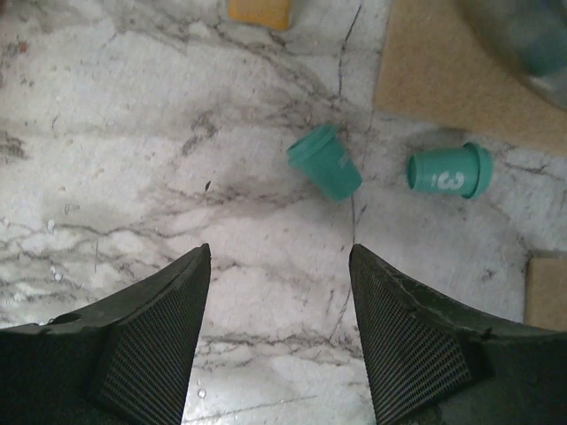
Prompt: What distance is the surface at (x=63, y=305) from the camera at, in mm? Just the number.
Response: 219

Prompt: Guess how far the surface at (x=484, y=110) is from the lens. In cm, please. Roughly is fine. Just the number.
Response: 24

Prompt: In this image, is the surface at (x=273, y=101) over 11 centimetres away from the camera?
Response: yes

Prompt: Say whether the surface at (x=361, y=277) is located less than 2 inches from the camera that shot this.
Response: no

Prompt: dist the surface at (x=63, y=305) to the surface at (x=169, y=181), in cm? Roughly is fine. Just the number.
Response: 10

